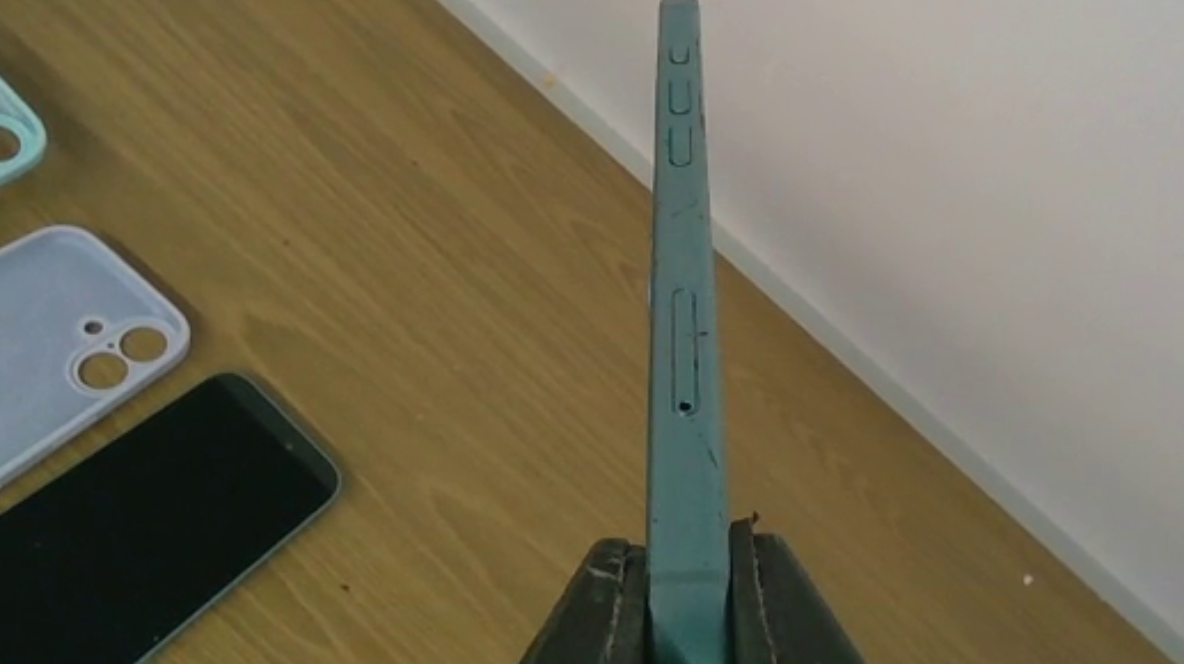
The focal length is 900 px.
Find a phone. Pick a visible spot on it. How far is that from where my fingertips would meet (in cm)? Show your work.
Where the fingertips would meet: pixel (688, 586), depth ≈ 9.6 cm
Phone: pixel (72, 585), depth ≈ 29.8 cm
Ahead = object depth − fingertip depth = 29.8 − 9.6 = 20.2 cm
Right of the fingertips ≈ -20.6 cm
Down from the fingertips ≈ 7.0 cm
Straight-line distance = √(ahead² + right² + down²) = √(20.2² + (-20.6)² + 7.0²) = 29.7 cm
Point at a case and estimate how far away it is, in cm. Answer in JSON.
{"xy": [56, 330], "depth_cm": 34.2}
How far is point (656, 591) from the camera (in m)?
0.080
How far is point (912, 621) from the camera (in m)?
0.458
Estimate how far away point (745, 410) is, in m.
0.481
